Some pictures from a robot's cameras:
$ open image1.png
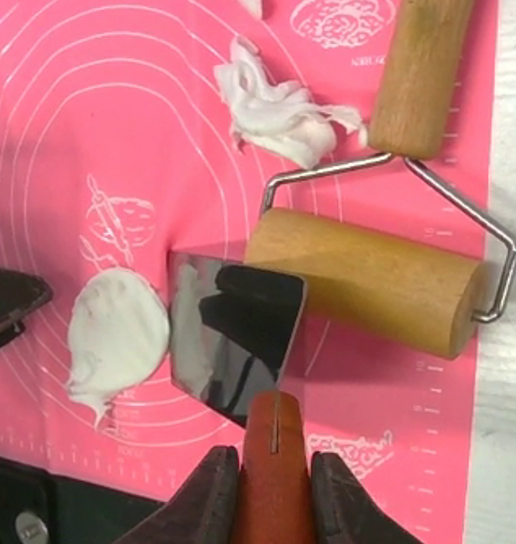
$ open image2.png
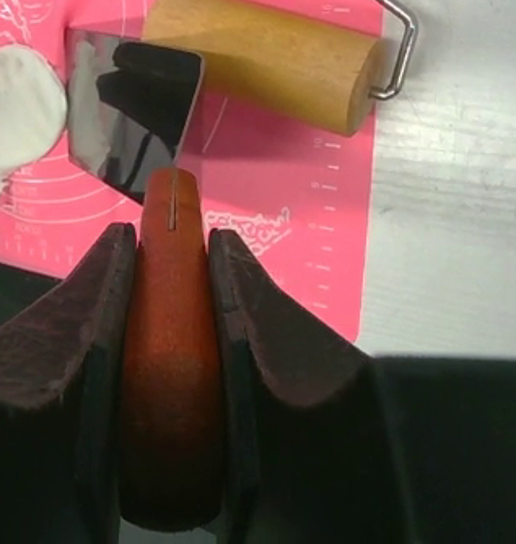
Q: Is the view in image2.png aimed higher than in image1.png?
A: no
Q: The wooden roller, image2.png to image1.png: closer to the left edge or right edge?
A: right edge
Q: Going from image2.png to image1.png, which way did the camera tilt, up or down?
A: up
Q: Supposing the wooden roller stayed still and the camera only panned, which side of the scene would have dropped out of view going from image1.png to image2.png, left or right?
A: left
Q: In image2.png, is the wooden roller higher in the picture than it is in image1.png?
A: yes
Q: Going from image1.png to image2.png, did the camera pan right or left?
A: right
